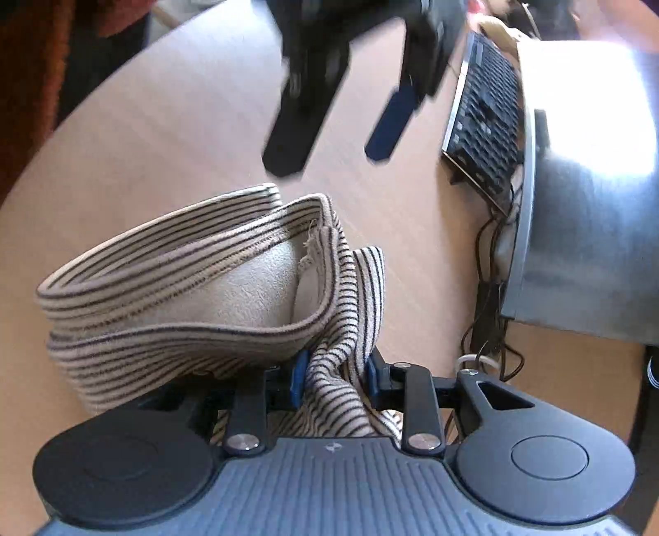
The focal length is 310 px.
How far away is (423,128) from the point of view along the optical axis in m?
0.281

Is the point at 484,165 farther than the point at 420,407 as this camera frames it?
Yes

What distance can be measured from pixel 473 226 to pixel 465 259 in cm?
5.3

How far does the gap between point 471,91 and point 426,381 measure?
1.334 feet

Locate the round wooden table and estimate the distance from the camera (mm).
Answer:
(164, 123), 120 mm

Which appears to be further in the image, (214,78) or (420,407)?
(214,78)

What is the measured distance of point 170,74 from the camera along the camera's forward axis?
115 mm

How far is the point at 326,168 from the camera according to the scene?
19.3cm

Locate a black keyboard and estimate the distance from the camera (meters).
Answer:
[486, 120], 0.341 meters

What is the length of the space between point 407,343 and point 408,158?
0.570 feet

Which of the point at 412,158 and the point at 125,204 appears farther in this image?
the point at 412,158

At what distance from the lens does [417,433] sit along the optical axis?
6.1 cm

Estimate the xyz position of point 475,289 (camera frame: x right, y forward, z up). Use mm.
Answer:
(201, 409, -18)

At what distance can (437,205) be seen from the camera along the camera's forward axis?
30.9 cm

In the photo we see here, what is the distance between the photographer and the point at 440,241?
0.318m

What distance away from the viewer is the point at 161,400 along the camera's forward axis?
66 millimetres

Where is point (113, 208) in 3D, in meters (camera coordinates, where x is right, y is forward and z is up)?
(-0.101, 0.110, 0.031)

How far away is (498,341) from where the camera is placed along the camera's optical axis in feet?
1.264

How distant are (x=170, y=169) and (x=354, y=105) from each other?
14.7 centimetres
